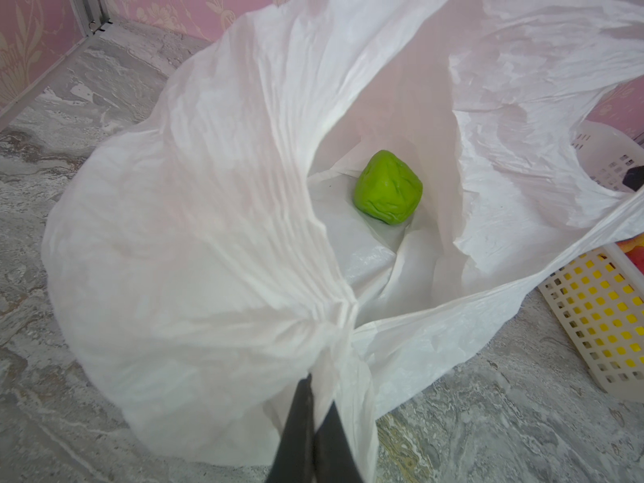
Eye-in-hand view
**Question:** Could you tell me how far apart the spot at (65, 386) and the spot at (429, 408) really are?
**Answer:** Approximately 28.0 cm.

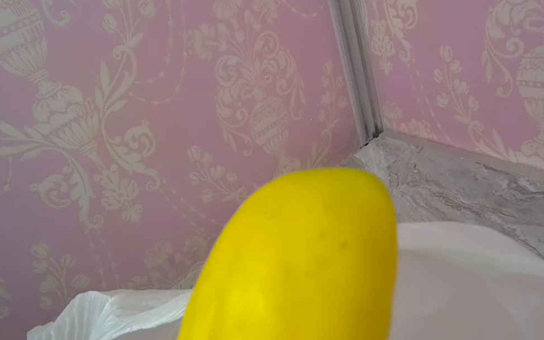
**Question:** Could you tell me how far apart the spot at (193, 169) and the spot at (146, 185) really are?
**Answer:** Approximately 7.9 cm.

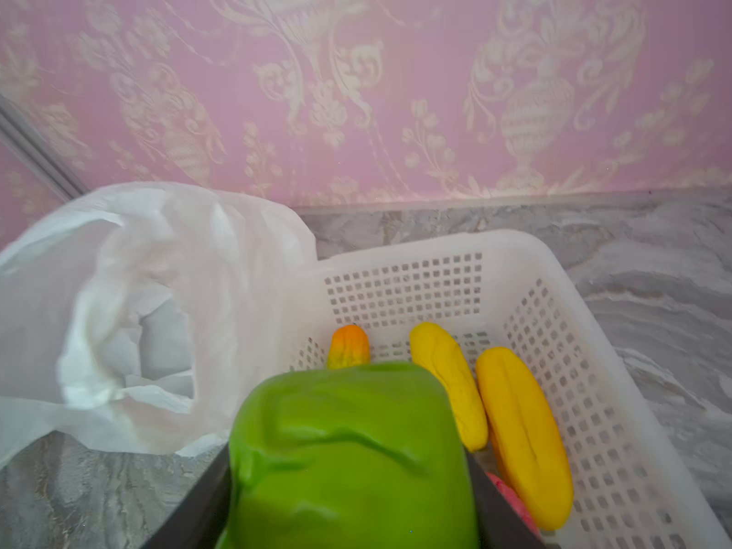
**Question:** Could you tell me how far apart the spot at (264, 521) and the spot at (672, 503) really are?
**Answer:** Approximately 23.1 cm.

